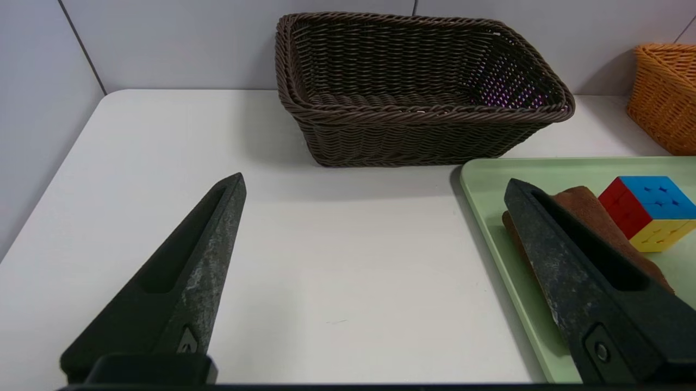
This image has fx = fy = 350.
the surface at x=590, y=282 observed depth	8.0 centimeters.
sensor-to-surface at x=651, y=20 distance	47.7 centimeters.
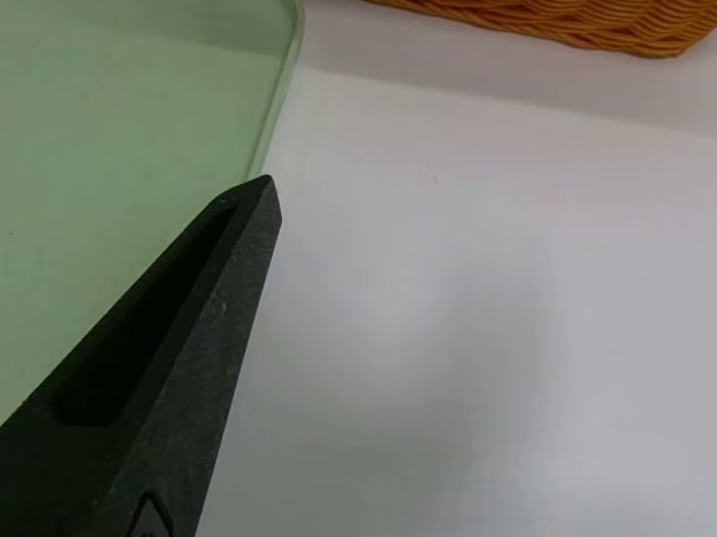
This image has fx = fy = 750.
the surface at x=174, y=432 observed depth	8.6 centimeters.
sensor-to-surface at x=597, y=405 distance	26.2 centimeters.
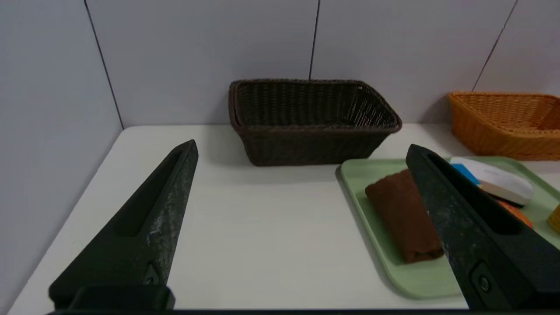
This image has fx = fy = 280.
the surface at x=48, y=194 observed depth	36.8 centimeters.
sensor-to-surface at x=120, y=257 distance	6.6 centimeters.
